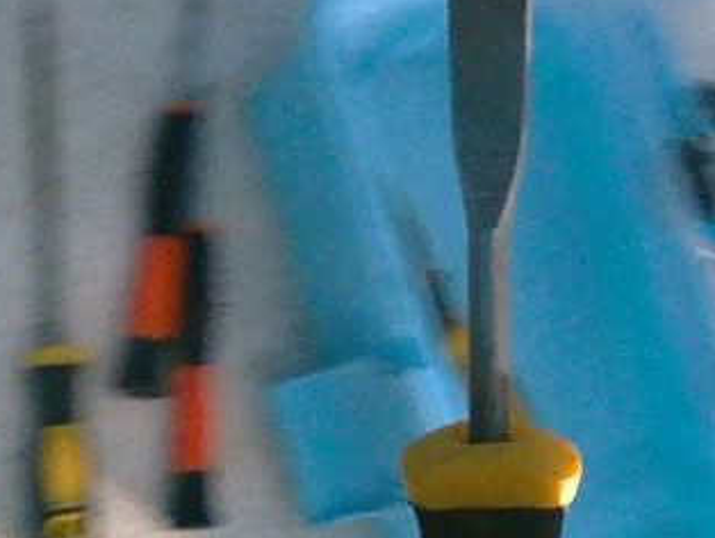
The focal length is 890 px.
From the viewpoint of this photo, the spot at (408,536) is 29.7 cm away.
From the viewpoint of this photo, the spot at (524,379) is 34.2 cm away.
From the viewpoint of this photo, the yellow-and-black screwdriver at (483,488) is 8.0 cm away.
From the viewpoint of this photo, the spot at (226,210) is 30.6 cm away.
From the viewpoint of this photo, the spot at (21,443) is 26.0 cm away.
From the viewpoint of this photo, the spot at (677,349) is 29.3 cm away.
